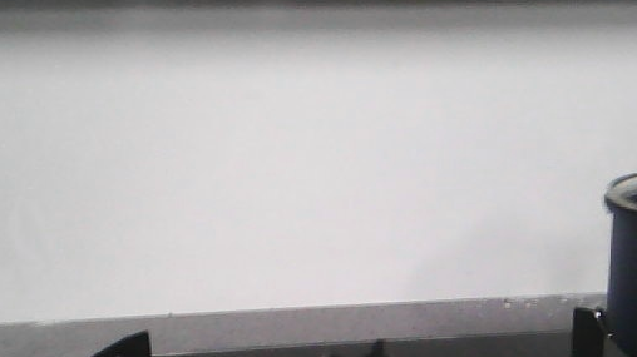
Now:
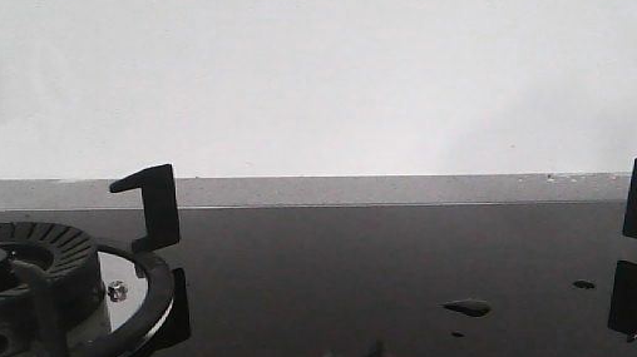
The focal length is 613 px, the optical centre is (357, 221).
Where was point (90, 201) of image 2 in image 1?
[67, 347]
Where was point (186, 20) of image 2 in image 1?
[162, 172]
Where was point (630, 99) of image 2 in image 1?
[573, 229]
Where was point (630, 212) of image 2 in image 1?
[575, 355]
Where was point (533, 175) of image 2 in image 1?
[491, 300]
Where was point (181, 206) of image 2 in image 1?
[156, 354]
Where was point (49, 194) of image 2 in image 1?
[25, 341]
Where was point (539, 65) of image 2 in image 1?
[489, 201]
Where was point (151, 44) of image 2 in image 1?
[128, 194]
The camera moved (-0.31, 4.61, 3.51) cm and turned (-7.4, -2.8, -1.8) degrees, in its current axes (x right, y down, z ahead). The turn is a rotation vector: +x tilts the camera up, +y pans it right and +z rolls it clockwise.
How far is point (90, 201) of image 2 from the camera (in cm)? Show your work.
Match in image 1: (67, 347)
Lens distortion: small
With the camera's turn undone = (67, 347) rotated by (7.4, 2.8, 1.8) degrees = (105, 256)
Disparity in y = 256 - 201 = 55 px
Pixels from centre = 256 - 221 = 35 px
Depth = (focal length * move down - pixels from centre * move ahead) / disparity = (613 * 4.61 - 35 * 3.51) / 55 = (2825.93 - 122.85) / 55 = 2703.08 / 55 = 49.1 cm
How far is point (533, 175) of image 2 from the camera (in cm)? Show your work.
Match in image 1: (491, 300)
Lens distortion: small
With the camera's turn undone = (491, 300) rotated by (7.4, 2.8, 1.8) degrees = (520, 225)
Disparity in y = 225 - 175 = 50 px
Pixels from centre = 225 - 221 = 4 px
Depth = (focal length * move down - pixels from centre * move ahead) / disparity = (613 * 4.61 - 4 * 3.51) / 50 = (2825.93 - 14.04) / 50 = 2811.89 / 50 = 56.2 cm
